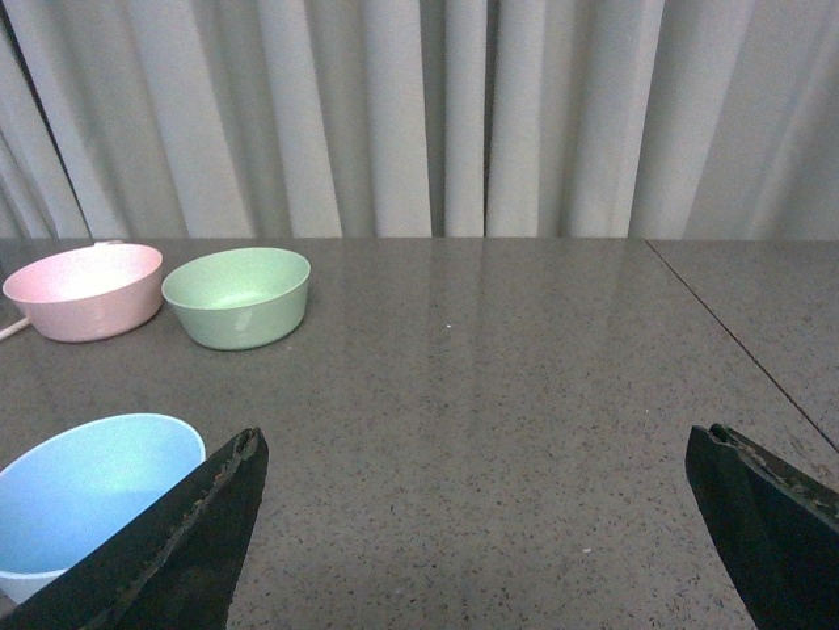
Picture the gripper moving 40 cm forward the way it points: would its fingertips end up short of the green bowl near (x=245, y=311)?
no
I need the green bowl near (x=245, y=311) at the round pink bowl near (x=118, y=292). Do I move it left or right in the picture?
left
